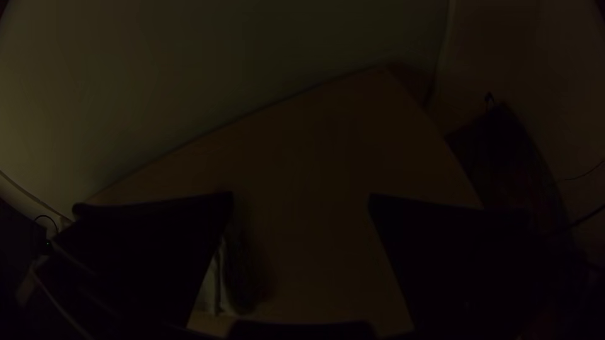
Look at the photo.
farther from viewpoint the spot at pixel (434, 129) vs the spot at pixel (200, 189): the spot at pixel (200, 189)
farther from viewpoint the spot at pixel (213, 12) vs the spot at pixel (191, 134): the spot at pixel (191, 134)
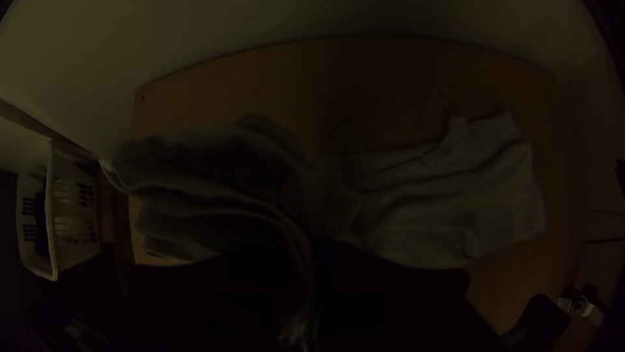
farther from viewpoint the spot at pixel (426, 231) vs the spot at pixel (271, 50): the spot at pixel (271, 50)
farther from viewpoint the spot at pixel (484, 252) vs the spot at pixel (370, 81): the spot at pixel (370, 81)
